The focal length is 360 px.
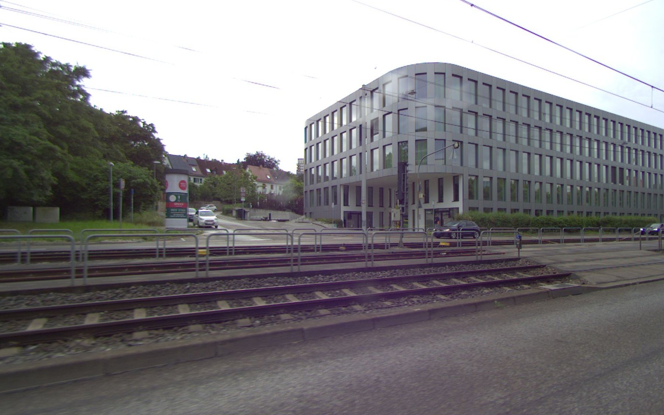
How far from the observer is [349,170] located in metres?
49.4

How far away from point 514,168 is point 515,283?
42.4m

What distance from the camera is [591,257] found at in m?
13.0

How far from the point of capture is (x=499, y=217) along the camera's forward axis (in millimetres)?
36064

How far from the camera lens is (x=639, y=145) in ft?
205

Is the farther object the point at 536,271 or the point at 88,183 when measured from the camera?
the point at 88,183

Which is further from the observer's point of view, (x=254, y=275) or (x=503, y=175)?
(x=503, y=175)

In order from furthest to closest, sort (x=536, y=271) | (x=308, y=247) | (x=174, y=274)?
(x=308, y=247)
(x=536, y=271)
(x=174, y=274)

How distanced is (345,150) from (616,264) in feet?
136

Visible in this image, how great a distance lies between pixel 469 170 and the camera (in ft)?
135

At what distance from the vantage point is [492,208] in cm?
4277

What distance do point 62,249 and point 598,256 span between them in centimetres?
1882

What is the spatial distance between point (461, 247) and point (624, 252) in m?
6.26

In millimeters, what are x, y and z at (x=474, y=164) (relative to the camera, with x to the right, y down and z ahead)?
(16530, -4846, 41965)

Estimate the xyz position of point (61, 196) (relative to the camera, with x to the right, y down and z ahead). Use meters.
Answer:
(-24.40, -0.91, 33.34)

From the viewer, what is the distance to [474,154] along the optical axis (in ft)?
137

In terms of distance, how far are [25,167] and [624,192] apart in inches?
3031

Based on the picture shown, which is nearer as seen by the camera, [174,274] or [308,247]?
[174,274]

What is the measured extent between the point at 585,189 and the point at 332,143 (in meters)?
38.4

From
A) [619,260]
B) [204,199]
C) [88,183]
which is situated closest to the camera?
[619,260]

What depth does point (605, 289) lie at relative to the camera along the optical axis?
24.0 ft

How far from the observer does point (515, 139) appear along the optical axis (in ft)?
150

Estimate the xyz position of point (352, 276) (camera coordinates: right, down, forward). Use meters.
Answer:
(0.45, 1.50, 8.14)
